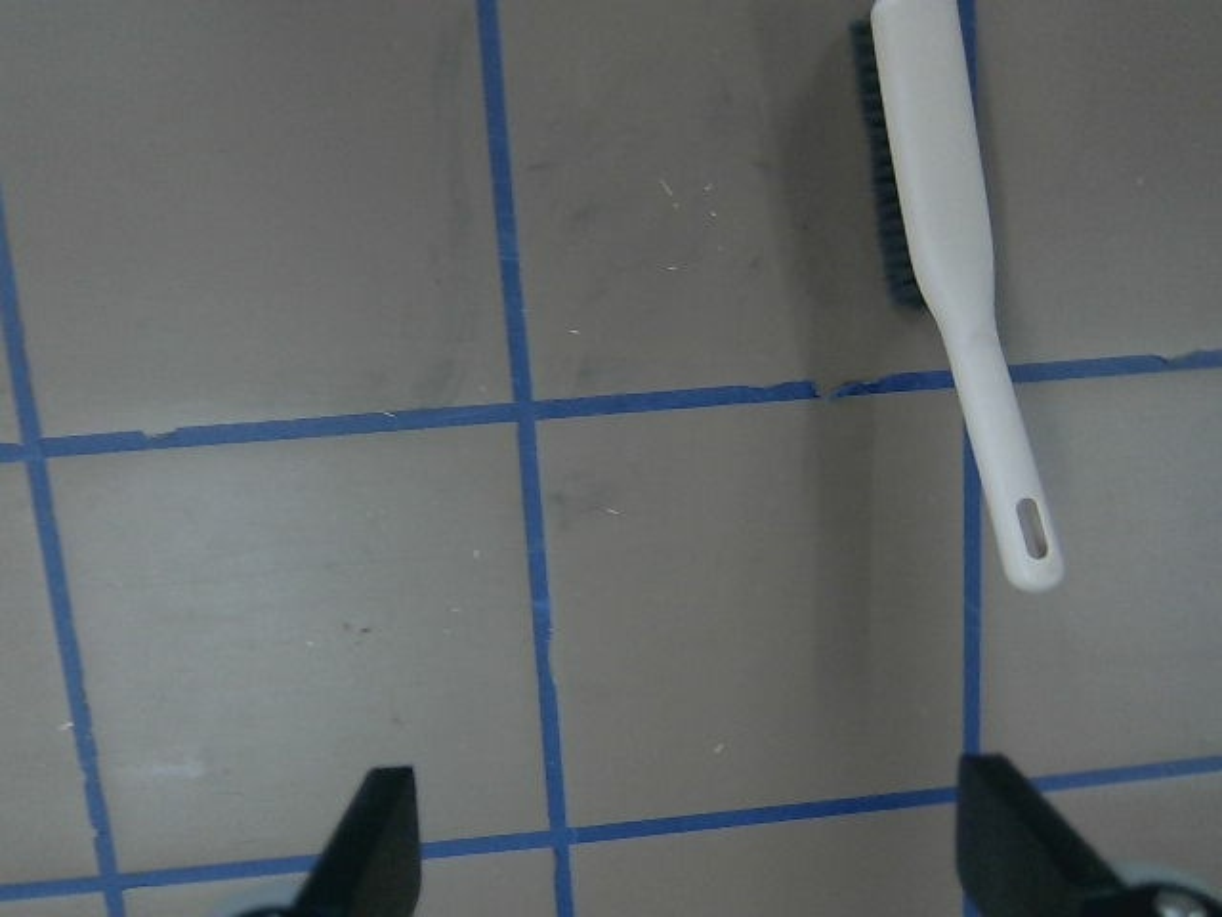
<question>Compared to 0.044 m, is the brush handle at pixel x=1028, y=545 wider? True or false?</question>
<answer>False</answer>
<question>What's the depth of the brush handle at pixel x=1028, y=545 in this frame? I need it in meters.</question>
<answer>0.396 m</answer>
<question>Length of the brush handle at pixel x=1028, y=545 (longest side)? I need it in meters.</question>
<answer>0.121 m</answer>
